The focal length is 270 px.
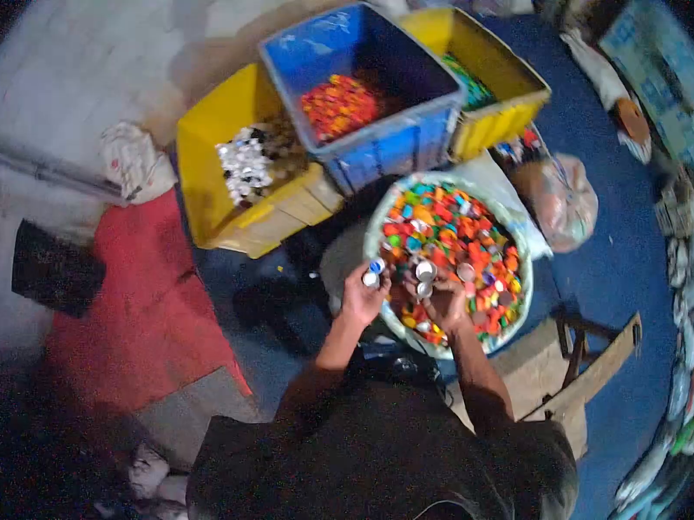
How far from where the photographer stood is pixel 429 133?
0.63 m

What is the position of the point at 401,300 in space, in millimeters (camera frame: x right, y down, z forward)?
(130, 98, 620)

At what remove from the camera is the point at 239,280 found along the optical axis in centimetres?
148.4

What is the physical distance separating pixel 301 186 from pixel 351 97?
0.53 meters

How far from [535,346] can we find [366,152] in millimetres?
1397

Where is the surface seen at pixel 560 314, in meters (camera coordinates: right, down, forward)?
(1.285, 0.326, 1.194)

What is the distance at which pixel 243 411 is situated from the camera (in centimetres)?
139.3

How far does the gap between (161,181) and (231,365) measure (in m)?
1.30

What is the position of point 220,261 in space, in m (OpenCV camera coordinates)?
(-0.779, 0.008, 1.513)

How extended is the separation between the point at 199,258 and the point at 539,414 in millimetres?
1994

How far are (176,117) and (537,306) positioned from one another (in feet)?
7.96

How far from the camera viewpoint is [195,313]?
1551mm

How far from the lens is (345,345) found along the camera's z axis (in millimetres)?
450

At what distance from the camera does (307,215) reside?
0.84 m

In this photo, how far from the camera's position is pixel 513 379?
1.12m

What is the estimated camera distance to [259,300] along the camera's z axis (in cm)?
147.6

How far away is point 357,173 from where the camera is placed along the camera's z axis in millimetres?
698
